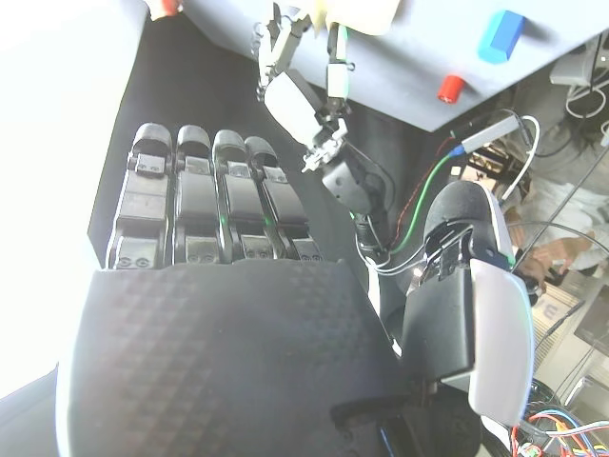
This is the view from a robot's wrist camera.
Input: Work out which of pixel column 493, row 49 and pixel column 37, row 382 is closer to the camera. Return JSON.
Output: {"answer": "pixel column 493, row 49"}
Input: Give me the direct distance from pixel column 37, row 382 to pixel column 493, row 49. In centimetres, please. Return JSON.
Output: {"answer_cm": 92.6}
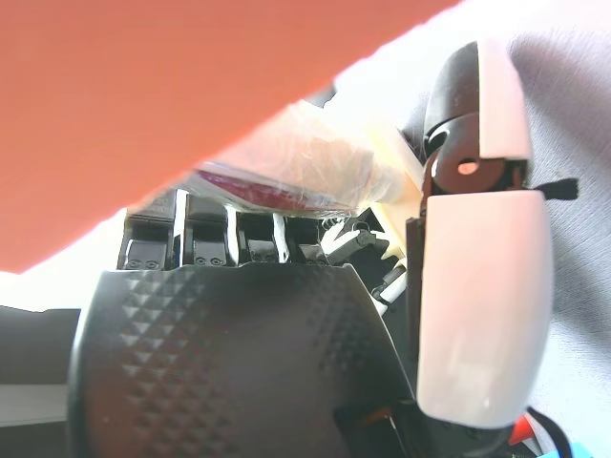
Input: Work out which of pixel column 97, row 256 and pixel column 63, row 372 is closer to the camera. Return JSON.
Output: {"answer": "pixel column 97, row 256"}
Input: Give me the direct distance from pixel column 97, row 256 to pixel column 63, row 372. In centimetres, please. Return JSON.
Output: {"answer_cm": 159.9}
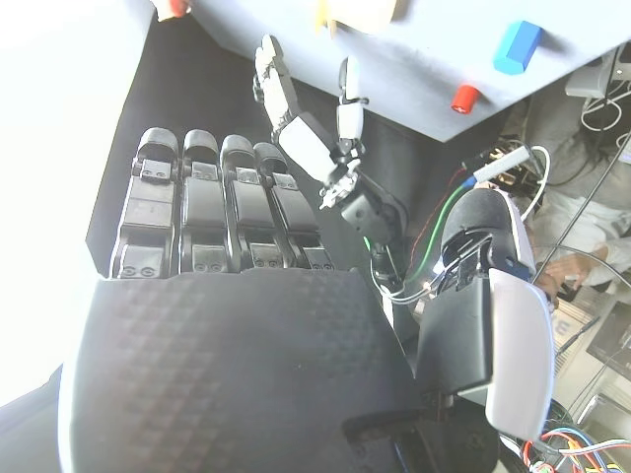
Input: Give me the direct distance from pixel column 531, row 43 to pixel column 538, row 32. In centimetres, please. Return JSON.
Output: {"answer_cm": 1.5}
